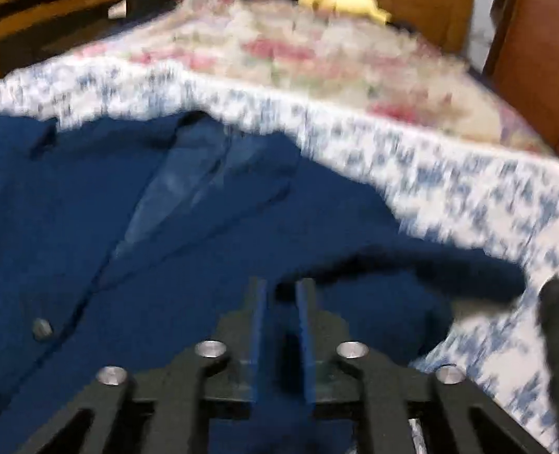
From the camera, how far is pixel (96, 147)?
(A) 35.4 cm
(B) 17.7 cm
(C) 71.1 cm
(A)
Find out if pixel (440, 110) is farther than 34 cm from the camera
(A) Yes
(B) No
(A)
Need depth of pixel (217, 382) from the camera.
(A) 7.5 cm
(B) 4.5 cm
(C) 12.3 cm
(A)
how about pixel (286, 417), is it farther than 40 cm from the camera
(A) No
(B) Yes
(A)
